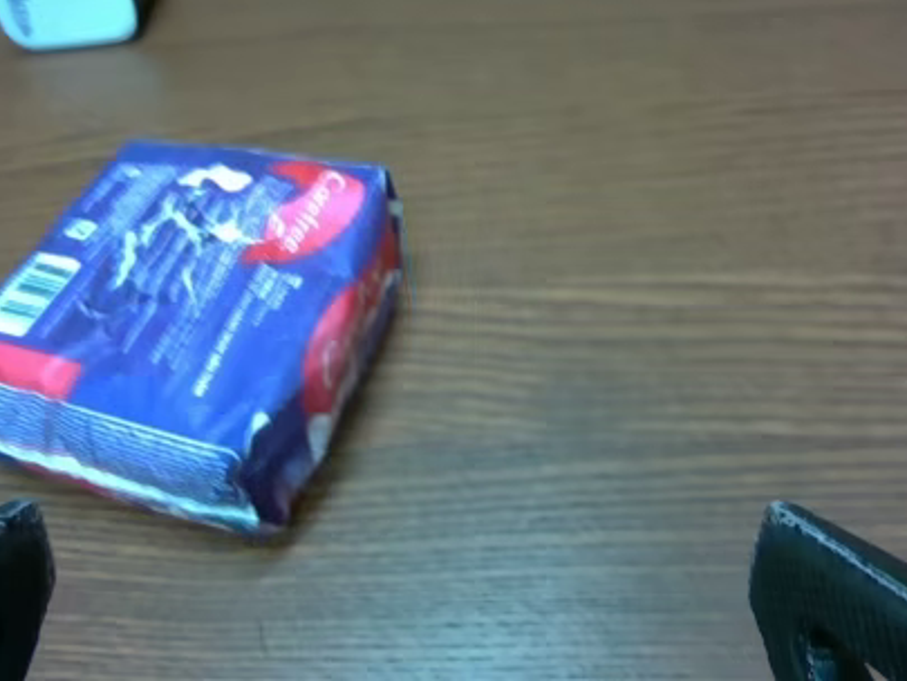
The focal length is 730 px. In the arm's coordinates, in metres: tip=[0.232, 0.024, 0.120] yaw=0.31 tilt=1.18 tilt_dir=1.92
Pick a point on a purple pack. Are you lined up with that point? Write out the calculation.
Purple pack: at (151, 368)
Spot straight below the gripper: below the picture
Gap right in the picture ≈ -0.080 m
Gap up in the picture ≈ 0.084 m
Picture right, in the arm's axes = (cos(yaw), sin(yaw)) = (cos(0.31), sin(0.31)) = (0.952, 0.305)
Picture up, in the arm's axes = (-sin(yaw), cos(yaw)) = (-0.305, 0.952)
Move = gap right * picture right + gap up * picture up = -0.080 * (0.952, 0.305) + 0.084 * (-0.305, 0.952) = (-0.102, 0.056) m
Goal = tip + move = (0.232, 0.024) + (-0.102, 0.056) = (0.130, 0.080) m
Length of the move = sqrt((-0.102)^2 + 0.056^2) = 0.116 m
Lined up (within 0.02 m)? 0.116 >= 0.02, so no
